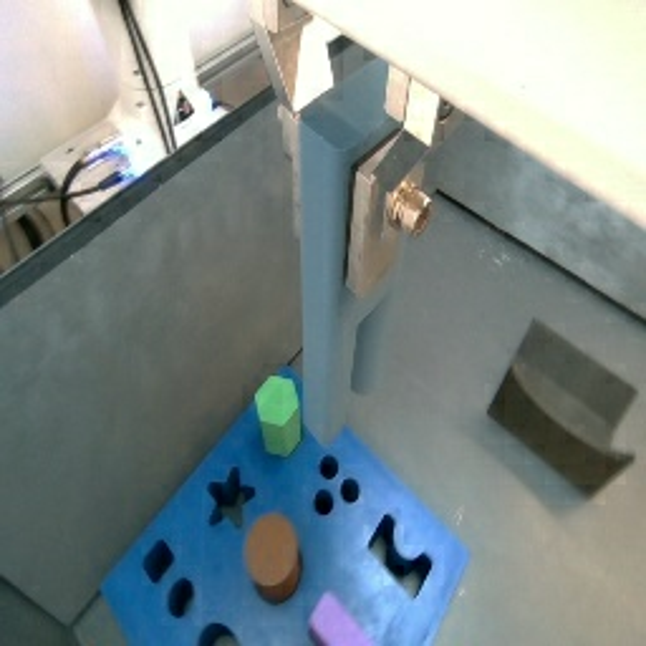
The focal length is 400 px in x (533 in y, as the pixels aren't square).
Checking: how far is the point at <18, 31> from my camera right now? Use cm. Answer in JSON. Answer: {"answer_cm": 63.3}
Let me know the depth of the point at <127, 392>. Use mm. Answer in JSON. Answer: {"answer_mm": 386}
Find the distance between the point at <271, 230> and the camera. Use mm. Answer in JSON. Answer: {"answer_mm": 474}
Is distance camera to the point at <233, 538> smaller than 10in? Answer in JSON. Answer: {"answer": false}
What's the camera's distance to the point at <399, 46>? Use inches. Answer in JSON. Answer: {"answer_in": 3.2}
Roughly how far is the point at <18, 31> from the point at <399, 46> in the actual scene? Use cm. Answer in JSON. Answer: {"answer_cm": 80.6}
